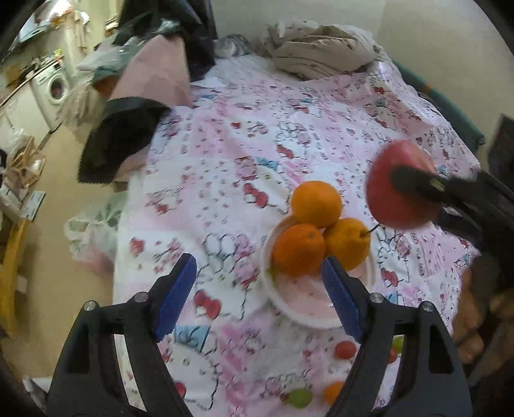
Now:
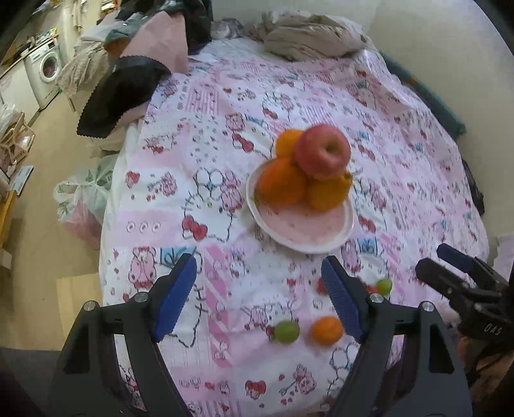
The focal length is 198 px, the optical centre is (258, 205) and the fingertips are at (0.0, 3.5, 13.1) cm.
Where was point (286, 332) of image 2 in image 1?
[300, 397]
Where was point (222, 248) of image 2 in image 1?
[237, 326]
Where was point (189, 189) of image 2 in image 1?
[199, 259]
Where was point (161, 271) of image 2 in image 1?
[176, 350]
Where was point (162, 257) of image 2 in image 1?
[176, 335]
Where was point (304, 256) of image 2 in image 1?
[322, 330]
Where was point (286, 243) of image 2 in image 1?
[304, 321]
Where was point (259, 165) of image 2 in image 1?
[274, 225]
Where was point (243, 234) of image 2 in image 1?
[259, 309]
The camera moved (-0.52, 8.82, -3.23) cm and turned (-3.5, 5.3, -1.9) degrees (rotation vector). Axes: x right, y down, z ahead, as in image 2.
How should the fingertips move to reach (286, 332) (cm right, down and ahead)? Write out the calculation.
In image 1: (300, 397)
Lens distortion: too large to triangulate
Depth ≈ 20.7 cm
Right of the camera ≈ 3.5 cm
Down from the camera ≈ 15.8 cm
Offset = (right, down, depth) − fingertips = (3.5, 15.8, 20.7) − (0.0, 3.5, 13.1) = (3.5, 12.3, 7.6) cm
If I closed now, would that point be between the fingertips? no
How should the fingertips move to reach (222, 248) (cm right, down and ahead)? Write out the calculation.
In image 1: (237, 326)
Lens distortion: too large to triangulate
Depth ≈ 26.4 cm
Right of the camera ≈ -5.0 cm
Down from the camera ≈ 5.8 cm
Offset = (right, down, depth) − fingertips = (-5.0, 5.8, 26.4) − (0.0, 3.5, 13.1) = (-5.0, 2.3, 13.3) cm
If I closed now, would that point be between the fingertips? no
